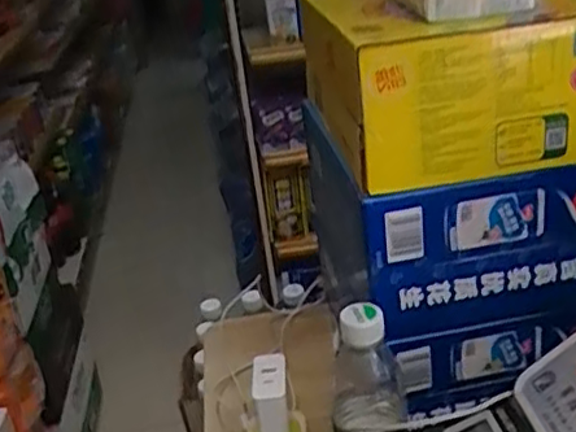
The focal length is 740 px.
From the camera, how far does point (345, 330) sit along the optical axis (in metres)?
0.554

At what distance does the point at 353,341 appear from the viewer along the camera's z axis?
21.82 inches

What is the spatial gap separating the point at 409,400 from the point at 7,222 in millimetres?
1161

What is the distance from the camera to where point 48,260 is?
174.4 centimetres

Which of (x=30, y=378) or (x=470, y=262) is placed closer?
(x=470, y=262)

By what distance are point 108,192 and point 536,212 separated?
2164mm

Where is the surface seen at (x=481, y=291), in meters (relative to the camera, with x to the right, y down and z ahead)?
(0.154, 0.060, 0.591)

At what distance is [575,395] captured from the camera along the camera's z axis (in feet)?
1.688

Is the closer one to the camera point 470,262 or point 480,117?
point 480,117

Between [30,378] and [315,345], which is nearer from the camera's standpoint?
[315,345]

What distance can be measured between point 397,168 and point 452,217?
0.196ft

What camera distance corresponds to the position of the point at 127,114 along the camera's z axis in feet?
8.884

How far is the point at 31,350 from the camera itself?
5.086 feet

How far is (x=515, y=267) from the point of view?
0.586 m

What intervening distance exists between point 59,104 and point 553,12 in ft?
6.285

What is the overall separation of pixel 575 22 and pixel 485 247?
17.7 centimetres

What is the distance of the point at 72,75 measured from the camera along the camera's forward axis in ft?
7.454

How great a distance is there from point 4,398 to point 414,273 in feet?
3.344

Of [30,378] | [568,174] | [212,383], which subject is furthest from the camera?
[30,378]

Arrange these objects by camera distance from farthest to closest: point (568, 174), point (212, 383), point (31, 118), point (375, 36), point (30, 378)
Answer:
point (31, 118) → point (30, 378) → point (212, 383) → point (568, 174) → point (375, 36)

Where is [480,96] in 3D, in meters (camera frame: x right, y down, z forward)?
(0.134, -0.083, 0.515)

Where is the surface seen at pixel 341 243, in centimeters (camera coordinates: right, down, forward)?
(6.3, 3.2, 86.9)

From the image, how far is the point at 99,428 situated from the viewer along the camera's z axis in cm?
200.3
